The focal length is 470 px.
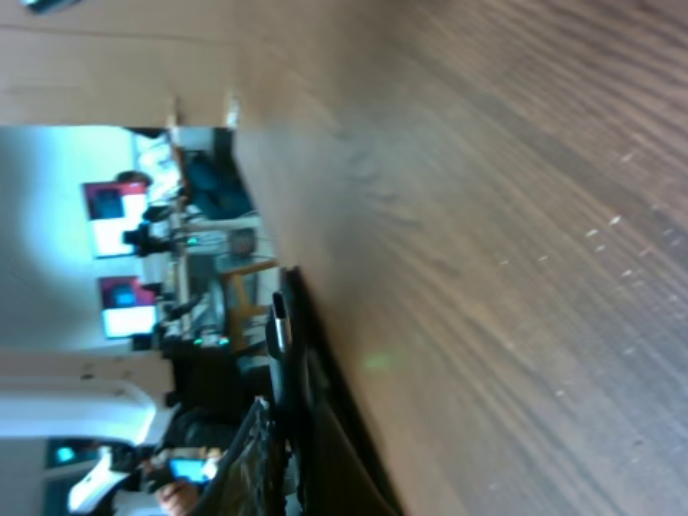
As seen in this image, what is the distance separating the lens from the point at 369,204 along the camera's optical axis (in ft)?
1.200

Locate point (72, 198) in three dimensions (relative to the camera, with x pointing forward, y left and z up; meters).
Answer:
(3.504, 2.153, 0.471)

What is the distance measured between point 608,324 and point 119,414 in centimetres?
32.7

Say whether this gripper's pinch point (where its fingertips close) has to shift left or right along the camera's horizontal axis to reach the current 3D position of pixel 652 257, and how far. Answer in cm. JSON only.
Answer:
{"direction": "right", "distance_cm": 11.6}

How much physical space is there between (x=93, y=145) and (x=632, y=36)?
12.700 feet

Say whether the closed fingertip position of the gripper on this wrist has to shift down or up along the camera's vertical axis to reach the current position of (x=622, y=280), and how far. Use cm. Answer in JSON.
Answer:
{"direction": "up", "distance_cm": 2.6}

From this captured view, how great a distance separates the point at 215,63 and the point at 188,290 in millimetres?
2053

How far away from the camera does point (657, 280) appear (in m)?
0.170

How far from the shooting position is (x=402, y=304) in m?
0.336

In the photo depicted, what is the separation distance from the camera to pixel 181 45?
2.311 feet

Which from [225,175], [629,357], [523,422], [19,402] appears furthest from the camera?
[225,175]

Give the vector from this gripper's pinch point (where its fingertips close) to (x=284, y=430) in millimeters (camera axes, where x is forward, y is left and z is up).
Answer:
(-16, 2, 5)

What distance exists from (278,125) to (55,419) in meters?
0.402

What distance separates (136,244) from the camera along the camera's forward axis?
2582mm

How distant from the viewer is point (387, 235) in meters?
0.344

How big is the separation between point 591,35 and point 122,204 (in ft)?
9.836

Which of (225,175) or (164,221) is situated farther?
(225,175)

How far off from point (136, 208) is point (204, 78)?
7.600 feet

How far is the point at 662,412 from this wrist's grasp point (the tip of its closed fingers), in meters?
0.145

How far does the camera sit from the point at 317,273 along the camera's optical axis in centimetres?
49.2

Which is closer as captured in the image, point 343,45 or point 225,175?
point 343,45

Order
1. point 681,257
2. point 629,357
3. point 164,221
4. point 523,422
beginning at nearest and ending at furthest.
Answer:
point 681,257 < point 629,357 < point 523,422 < point 164,221

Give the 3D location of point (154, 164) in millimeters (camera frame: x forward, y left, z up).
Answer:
(3399, 1436, 709)

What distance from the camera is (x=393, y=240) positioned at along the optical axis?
338mm

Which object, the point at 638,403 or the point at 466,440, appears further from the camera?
the point at 466,440

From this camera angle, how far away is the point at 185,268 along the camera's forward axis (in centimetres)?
264.5

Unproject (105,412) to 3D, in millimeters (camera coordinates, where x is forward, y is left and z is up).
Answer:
(336, 180, -117)
